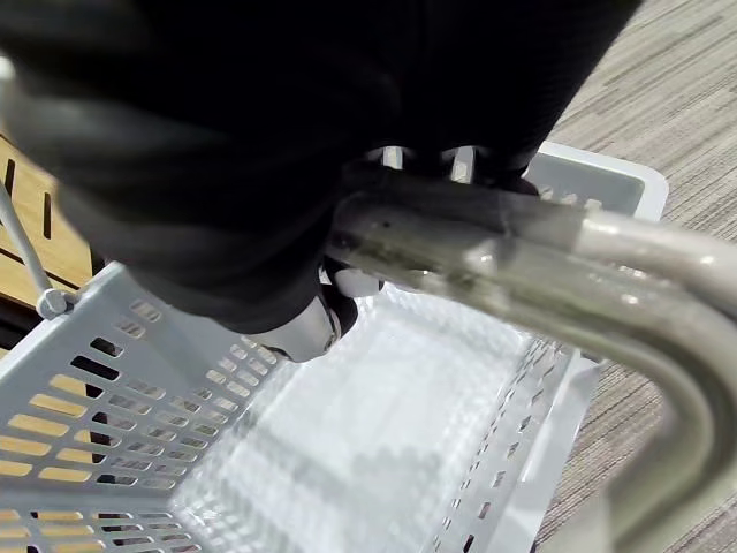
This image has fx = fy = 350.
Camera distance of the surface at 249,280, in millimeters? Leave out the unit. 69
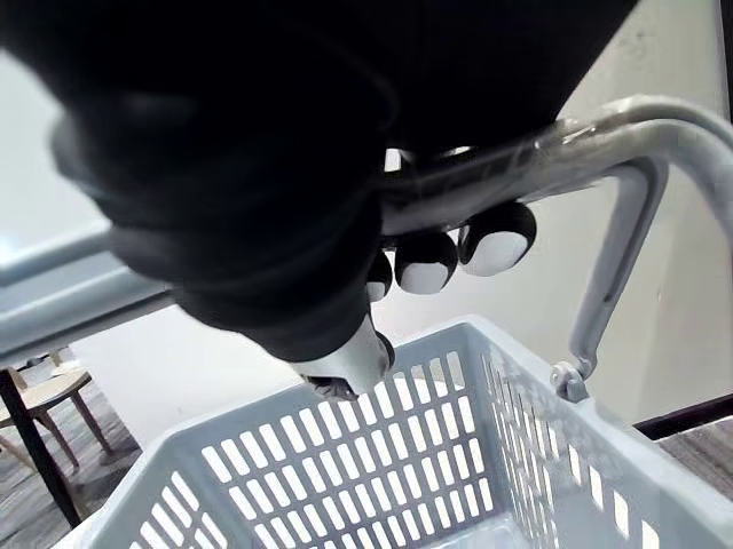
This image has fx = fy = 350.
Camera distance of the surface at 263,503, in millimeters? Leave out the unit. 294
